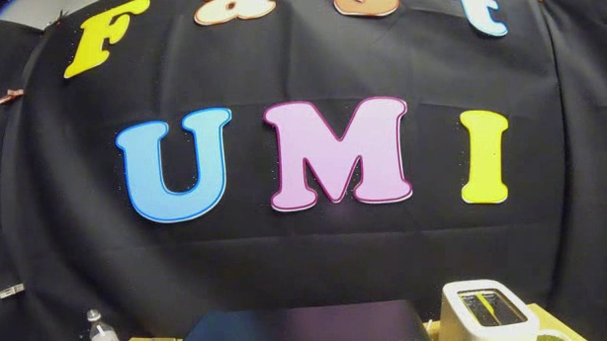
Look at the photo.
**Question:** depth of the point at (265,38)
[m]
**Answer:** Approx. 0.859 m

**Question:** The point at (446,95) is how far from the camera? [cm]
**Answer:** Approx. 85.3 cm

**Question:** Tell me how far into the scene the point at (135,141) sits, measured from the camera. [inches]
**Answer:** Approx. 32.6 in

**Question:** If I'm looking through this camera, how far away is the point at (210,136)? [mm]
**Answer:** Approx. 833 mm

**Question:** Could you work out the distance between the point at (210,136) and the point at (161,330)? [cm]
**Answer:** Approx. 62.6 cm

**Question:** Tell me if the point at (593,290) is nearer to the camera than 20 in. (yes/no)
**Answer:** No

